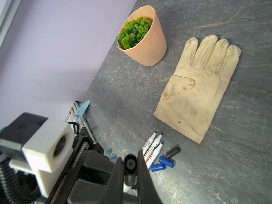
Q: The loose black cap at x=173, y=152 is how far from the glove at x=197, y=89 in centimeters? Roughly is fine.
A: 16
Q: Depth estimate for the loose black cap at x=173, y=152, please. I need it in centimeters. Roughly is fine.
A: 27
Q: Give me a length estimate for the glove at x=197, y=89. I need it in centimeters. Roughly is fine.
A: 23
